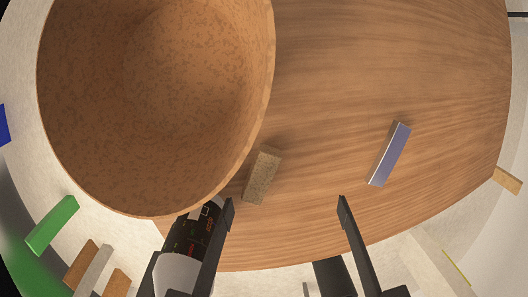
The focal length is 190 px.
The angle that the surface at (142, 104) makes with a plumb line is 90 deg.
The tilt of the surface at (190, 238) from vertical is 0 deg.
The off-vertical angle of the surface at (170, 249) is 0 deg.
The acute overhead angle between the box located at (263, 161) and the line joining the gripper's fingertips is 66 deg.
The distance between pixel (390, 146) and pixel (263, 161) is 14.1 centimetres.
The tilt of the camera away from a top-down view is 23 deg.
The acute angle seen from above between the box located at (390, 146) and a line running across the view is 72 deg.
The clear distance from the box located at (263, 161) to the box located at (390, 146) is 11.2 centimetres.
